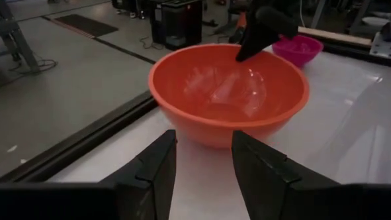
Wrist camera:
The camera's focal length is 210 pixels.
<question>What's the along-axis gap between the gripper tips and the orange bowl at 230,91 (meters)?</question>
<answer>Something like 0.277 meters.</answer>
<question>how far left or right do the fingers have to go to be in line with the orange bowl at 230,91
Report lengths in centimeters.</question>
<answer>Roughly 6.5 centimeters to the right.</answer>
